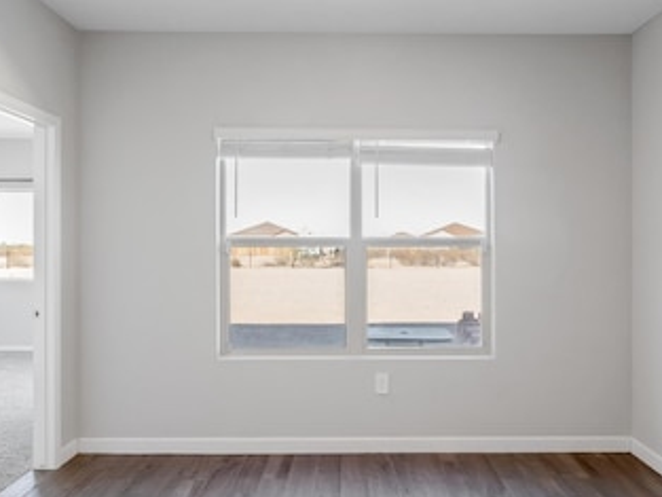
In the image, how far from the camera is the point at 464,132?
4256 millimetres

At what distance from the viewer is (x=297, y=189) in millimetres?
4411

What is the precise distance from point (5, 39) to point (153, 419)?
230 cm

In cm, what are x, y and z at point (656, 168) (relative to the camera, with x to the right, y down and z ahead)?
(189, -47, 392)

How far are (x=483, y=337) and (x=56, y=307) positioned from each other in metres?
2.59

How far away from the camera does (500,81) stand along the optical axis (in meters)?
4.26

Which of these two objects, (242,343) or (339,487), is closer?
(339,487)

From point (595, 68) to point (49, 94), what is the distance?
3.24m

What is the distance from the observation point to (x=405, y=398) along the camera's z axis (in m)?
4.28

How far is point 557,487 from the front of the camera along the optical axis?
3634 mm

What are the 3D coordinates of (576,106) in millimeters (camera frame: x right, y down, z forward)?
(1538, -887, 4251)

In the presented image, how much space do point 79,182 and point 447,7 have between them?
2424 millimetres

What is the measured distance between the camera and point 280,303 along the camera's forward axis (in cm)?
443

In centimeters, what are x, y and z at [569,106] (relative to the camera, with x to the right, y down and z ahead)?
(150, -89, 425)

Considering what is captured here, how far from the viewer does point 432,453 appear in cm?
424

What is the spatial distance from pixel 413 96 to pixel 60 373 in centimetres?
267

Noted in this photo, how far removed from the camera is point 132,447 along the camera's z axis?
4300 mm

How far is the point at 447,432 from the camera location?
168 inches

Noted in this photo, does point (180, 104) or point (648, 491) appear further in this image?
point (180, 104)

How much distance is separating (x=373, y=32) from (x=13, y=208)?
591 cm

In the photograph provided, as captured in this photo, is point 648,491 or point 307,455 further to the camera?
point 307,455
